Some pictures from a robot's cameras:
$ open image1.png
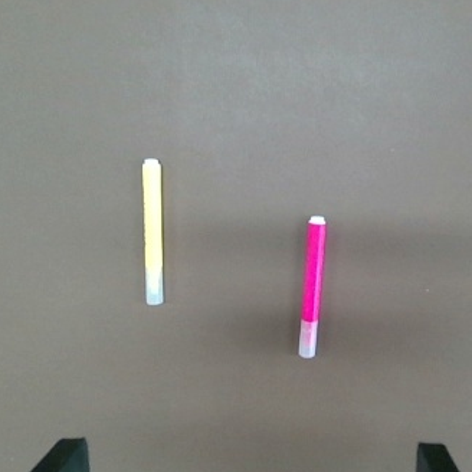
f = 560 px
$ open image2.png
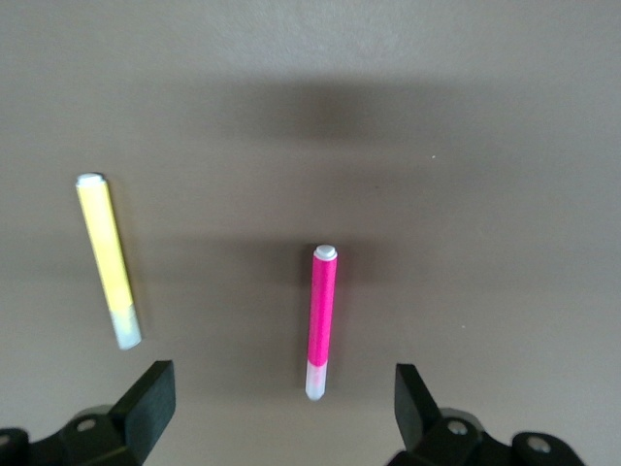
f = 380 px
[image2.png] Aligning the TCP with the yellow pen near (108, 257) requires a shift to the left.
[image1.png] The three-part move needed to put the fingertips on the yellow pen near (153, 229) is 114 millimeters left, 39 millimeters up and 350 millimeters forward.
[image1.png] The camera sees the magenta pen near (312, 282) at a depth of 510 millimeters.
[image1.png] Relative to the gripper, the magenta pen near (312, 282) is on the right.
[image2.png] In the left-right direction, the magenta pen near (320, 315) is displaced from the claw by 17 millimeters right.
